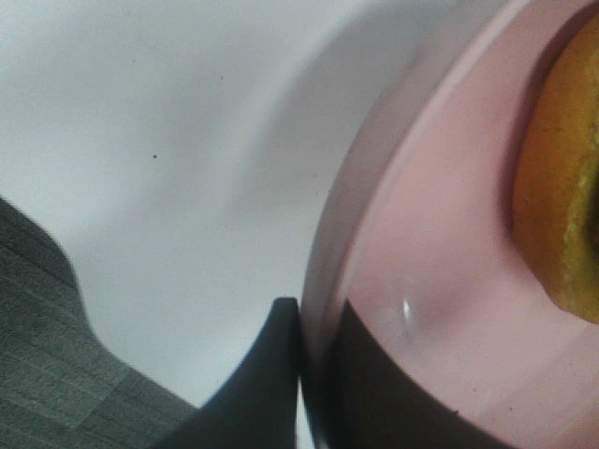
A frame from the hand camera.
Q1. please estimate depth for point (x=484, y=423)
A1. 15.3 cm.

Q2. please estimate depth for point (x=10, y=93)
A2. 14.7 cm.

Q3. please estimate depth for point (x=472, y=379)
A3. 15.1 cm.

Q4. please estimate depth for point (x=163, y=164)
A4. 17.6 cm.

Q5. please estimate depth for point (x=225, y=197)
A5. 19.2 cm.

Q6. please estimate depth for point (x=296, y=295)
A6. 22.8 cm.

